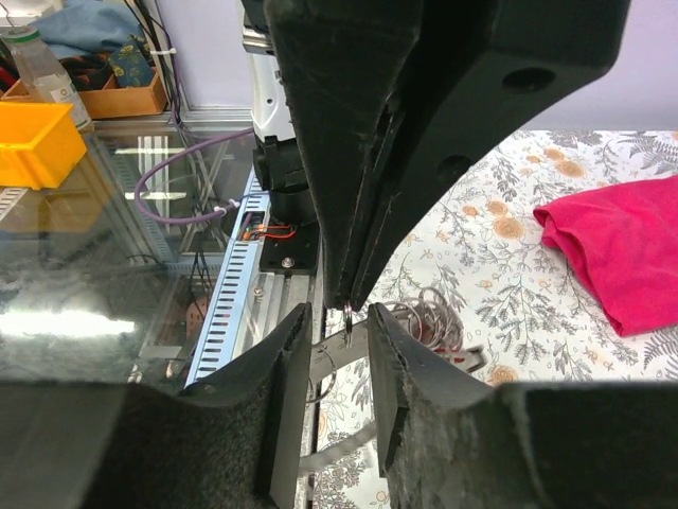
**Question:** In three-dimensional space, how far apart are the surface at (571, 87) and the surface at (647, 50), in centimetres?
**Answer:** around 82.1 cm

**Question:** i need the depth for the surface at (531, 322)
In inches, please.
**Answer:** around 17.6 in

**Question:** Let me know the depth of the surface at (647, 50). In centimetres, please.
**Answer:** around 67.0 cm

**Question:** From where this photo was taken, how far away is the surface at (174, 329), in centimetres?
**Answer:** around 45.2 cm

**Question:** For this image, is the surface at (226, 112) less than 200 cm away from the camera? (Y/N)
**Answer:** Y

